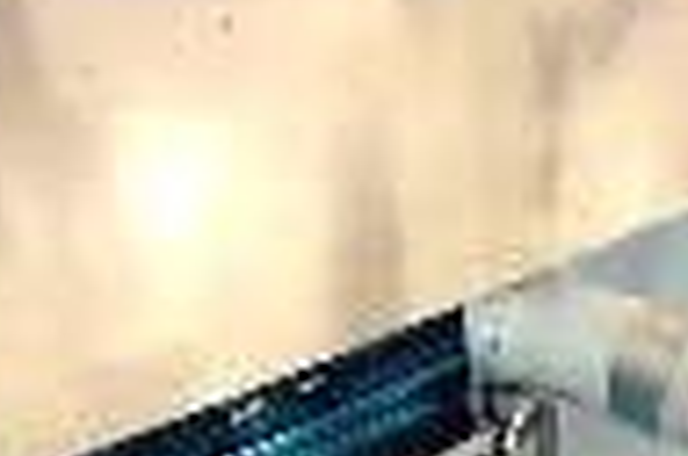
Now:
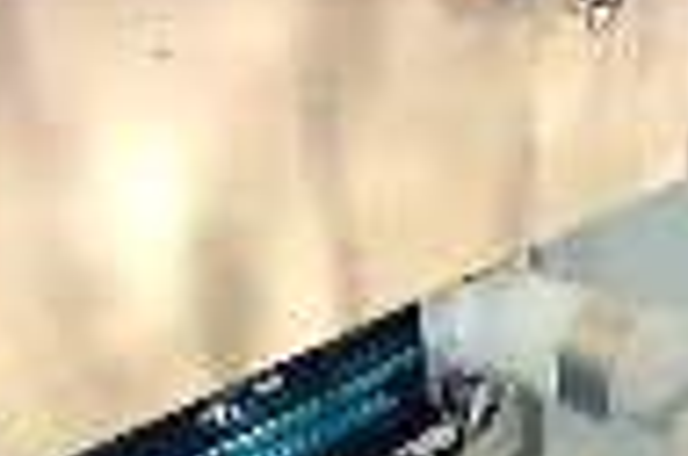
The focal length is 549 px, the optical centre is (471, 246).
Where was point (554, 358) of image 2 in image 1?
[604, 370]
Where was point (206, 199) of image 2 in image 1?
[250, 190]
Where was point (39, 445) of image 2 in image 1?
[59, 439]
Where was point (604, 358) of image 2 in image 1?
[659, 372]
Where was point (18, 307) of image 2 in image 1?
[43, 297]
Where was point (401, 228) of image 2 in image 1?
[452, 229]
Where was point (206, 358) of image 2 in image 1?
[241, 359]
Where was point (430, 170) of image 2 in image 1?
[482, 170]
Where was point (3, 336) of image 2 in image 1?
[26, 328]
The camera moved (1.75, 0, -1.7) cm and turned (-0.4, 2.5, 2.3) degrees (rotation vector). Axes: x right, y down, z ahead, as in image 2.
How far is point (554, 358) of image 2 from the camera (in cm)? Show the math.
Same point in image 1: (604, 370)
Lens distortion: small
Corrected for the turn = (604, 370) rotated by (0.4, -2.5, -2.3) degrees = (583, 360)
Shift in x = 583 − 554 = 29 px
Pixels from centre = 583 − 471 = 112 px
Depth = (focal length × move right − pixels from centre × move ahead) / shift = (549 × 1.75 − 112 × (-1.7)) / 29 = (960.75 − (-190.4)) / 29 = 1151.15 / 29 = 39.7 cm
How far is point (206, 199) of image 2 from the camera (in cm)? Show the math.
Same point in image 1: (250, 190)
Lens distortion: too large to triangulate
Depth ≈ 26.8 cm
